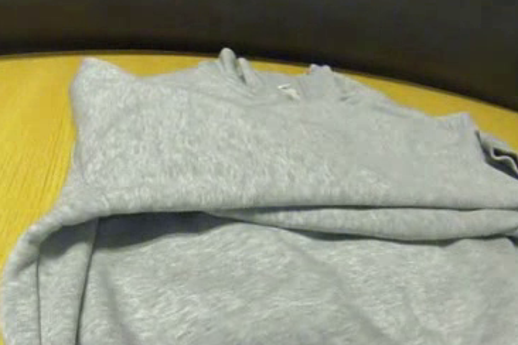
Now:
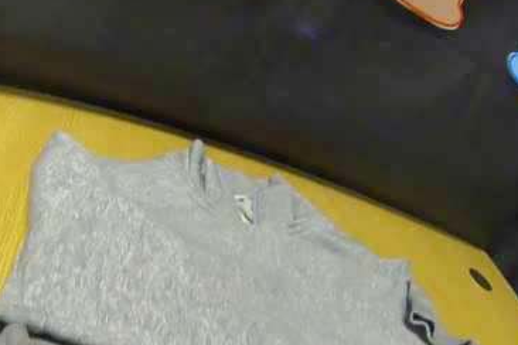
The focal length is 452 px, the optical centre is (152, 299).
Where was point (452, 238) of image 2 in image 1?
[505, 109]
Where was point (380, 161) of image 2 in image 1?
[408, 45]
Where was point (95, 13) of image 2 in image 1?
out of view
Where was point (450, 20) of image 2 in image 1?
out of view
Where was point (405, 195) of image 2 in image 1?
[445, 76]
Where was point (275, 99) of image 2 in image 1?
[286, 3]
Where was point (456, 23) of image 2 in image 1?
out of view
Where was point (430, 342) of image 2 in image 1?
out of view
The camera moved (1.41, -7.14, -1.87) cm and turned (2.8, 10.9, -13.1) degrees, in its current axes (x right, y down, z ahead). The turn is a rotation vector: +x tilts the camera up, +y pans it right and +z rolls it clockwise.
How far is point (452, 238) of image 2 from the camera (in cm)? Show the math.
Match in image 1: (505, 109)
Lens distortion: too large to triangulate
Depth by eye ≈ 64.9 cm
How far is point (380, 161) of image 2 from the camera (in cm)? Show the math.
Match in image 1: (408, 45)
Lens distortion: too large to triangulate
Depth by eye ≈ 55.6 cm
